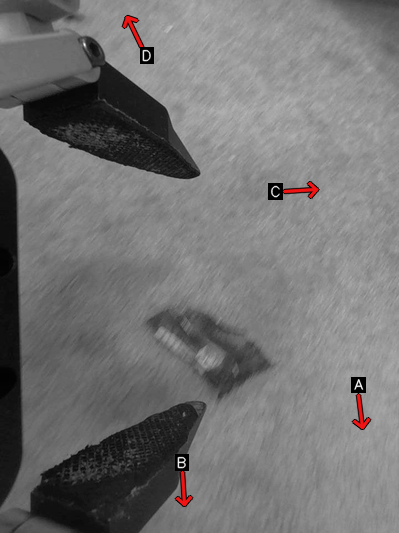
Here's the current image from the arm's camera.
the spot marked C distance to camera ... 0.29 m.
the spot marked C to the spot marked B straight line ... 0.29 m.
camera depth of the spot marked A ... 0.24 m.
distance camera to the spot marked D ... 0.26 m.
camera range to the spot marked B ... 0.18 m.
